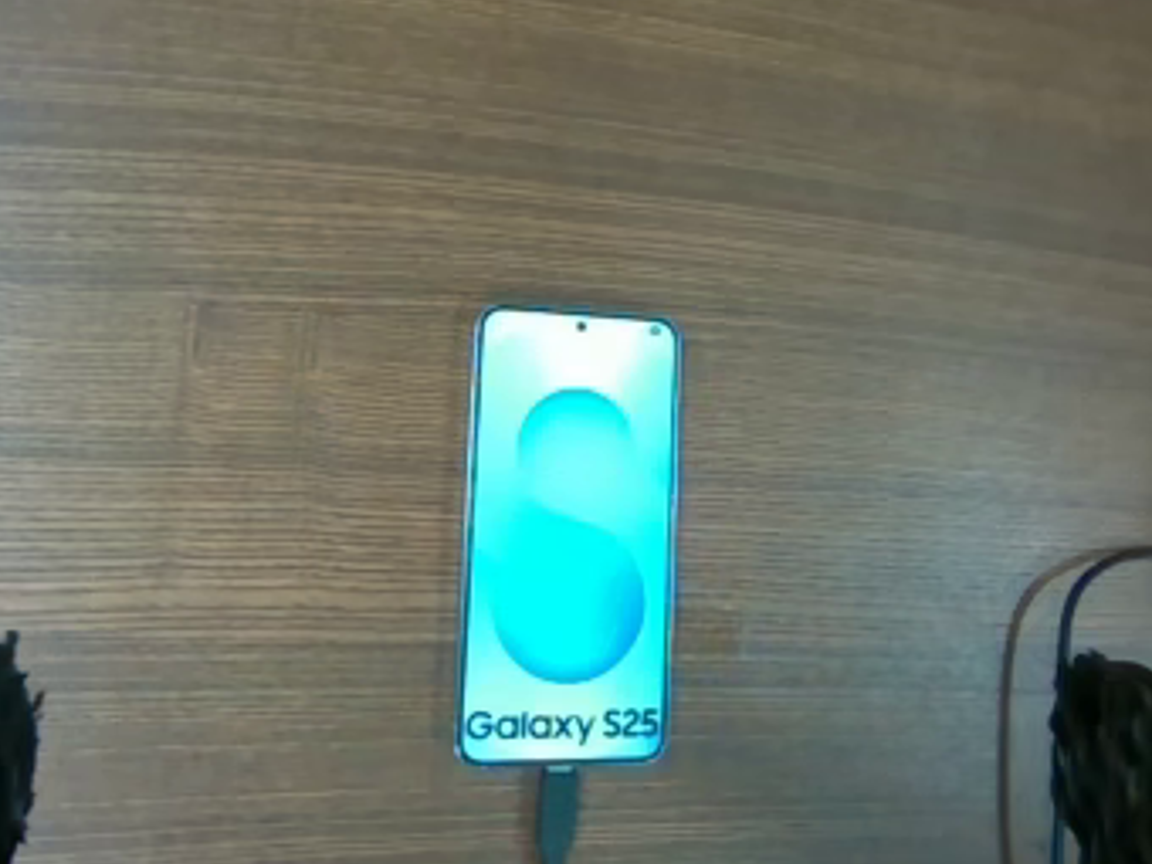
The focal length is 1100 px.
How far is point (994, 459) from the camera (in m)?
0.418
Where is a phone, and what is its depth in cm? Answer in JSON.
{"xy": [567, 635], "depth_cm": 35.6}
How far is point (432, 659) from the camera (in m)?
0.350
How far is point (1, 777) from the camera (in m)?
0.091
